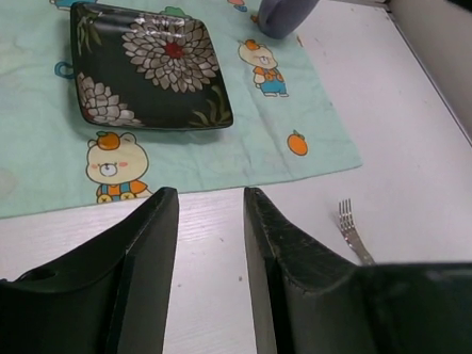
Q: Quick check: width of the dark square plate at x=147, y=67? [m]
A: It's about 0.192 m across.
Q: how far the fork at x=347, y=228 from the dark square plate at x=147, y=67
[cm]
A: It comes to 33.9 cm.
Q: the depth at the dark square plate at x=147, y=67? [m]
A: 0.545 m, roughly.
